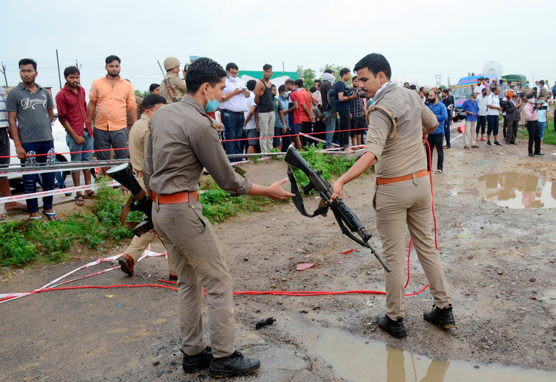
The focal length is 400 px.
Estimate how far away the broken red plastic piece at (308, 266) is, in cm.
519.5
